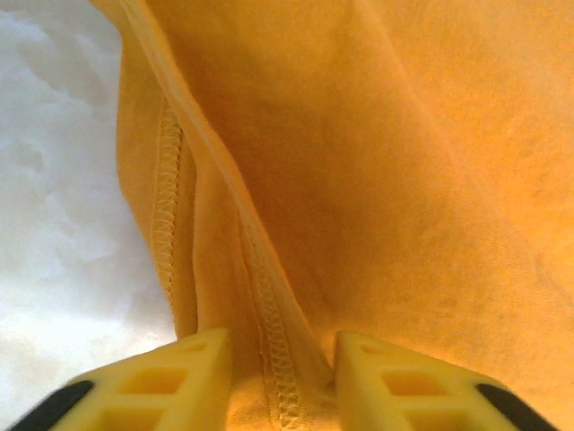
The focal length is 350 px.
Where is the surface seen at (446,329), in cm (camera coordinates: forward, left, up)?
(10.9, -5.1, -3.5)

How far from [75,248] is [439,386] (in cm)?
10.9

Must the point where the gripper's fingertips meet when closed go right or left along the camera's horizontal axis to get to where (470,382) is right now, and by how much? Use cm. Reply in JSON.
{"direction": "right", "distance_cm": 3.4}

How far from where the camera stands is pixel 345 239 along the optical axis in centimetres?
10.9

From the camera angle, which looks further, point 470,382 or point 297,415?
point 297,415

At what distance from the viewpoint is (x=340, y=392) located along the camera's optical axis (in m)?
0.080

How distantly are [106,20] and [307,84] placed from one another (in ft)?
0.210

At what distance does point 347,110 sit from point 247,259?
0.053 metres

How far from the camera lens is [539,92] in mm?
108

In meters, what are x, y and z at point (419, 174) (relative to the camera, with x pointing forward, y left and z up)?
(0.107, -0.042, 0.013)

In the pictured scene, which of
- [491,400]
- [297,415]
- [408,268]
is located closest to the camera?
[491,400]

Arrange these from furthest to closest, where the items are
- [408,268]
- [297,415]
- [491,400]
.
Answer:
[408,268]
[297,415]
[491,400]

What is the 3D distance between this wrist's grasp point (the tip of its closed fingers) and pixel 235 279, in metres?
0.022

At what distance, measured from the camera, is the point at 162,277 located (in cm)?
9.9

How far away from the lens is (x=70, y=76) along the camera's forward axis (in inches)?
4.23

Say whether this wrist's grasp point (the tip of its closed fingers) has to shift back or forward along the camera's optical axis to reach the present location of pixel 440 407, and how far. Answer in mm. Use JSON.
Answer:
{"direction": "back", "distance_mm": 35}

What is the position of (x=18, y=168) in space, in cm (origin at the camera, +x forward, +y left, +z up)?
(11.0, 8.3, 1.6)

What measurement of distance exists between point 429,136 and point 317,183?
37 millimetres

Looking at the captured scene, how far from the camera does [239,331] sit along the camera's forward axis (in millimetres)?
91

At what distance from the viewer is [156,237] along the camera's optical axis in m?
0.099

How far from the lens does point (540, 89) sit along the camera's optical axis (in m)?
0.108

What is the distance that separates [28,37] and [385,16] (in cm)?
10.8

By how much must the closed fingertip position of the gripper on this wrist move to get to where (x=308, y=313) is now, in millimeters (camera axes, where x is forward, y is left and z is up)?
(13, -8, 5)

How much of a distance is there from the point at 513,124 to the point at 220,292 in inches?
4.03

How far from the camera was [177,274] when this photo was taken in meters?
0.099

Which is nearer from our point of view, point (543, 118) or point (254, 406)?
point (254, 406)

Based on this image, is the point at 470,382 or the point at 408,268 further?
the point at 408,268
